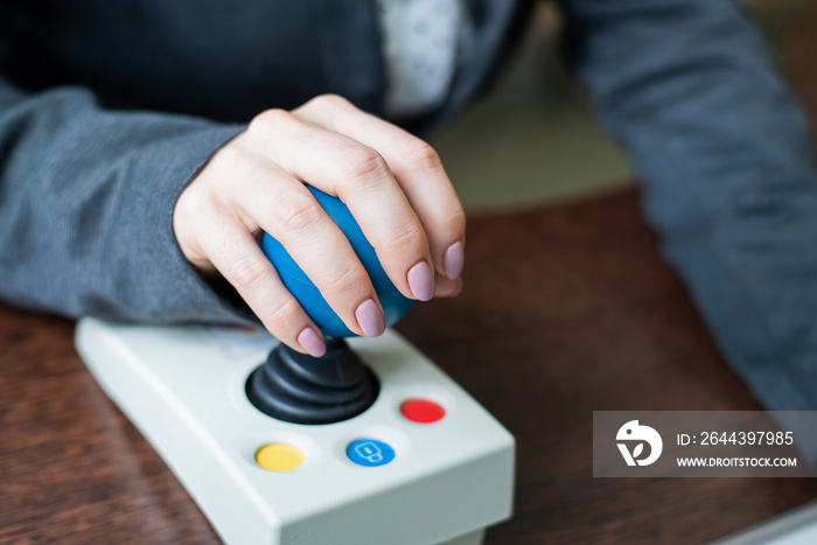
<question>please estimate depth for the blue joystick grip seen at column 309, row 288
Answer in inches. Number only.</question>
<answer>17.0</answer>
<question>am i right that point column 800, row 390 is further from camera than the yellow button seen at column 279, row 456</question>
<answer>yes</answer>
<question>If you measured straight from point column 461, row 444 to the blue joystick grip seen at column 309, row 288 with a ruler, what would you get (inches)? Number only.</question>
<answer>3.2</answer>
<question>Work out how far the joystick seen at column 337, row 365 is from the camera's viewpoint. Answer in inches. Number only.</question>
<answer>18.4</answer>
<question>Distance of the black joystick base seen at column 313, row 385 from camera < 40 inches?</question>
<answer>yes</answer>
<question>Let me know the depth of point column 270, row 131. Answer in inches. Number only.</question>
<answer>18.2</answer>
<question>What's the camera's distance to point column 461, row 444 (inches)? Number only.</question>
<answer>17.7</answer>
